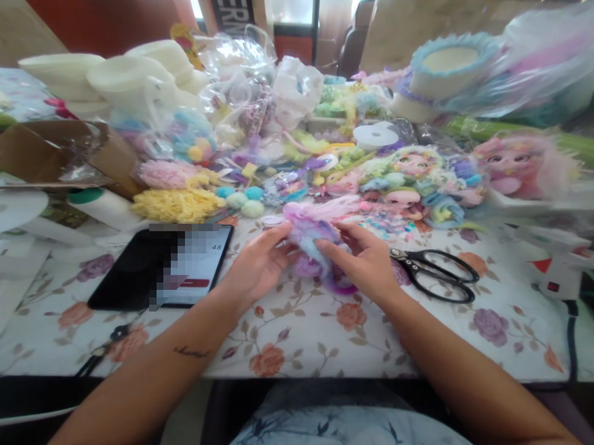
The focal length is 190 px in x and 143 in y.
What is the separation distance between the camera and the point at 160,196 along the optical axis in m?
0.298

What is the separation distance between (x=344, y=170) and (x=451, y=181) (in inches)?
6.92

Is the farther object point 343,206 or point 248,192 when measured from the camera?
point 248,192

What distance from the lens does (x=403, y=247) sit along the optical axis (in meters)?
0.311

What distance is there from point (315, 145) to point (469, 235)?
0.366 metres

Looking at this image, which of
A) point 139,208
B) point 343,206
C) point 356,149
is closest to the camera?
point 343,206

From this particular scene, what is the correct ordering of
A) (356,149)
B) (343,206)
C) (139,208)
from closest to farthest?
1. (343,206)
2. (139,208)
3. (356,149)

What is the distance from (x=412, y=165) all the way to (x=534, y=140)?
0.564 feet

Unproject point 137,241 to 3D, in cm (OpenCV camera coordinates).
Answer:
(-24.5, 3.9, 31.4)

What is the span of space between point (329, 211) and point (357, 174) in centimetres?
19.3

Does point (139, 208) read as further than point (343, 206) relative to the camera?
Yes

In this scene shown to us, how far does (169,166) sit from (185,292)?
9.53 inches

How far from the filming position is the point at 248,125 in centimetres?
44.3

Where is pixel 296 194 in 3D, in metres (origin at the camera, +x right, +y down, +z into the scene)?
(0.001, -0.068, 0.357)

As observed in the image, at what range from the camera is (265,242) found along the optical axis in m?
0.211

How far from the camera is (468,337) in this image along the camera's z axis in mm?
232

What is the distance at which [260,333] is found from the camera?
24.1 cm

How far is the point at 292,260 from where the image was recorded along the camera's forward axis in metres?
0.265

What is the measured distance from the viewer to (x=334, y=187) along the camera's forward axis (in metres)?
0.356

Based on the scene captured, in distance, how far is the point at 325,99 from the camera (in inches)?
20.98

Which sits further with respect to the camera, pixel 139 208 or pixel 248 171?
pixel 248 171

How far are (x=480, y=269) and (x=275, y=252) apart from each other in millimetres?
328

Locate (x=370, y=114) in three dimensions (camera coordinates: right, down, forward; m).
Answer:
(0.176, -0.339, 0.452)
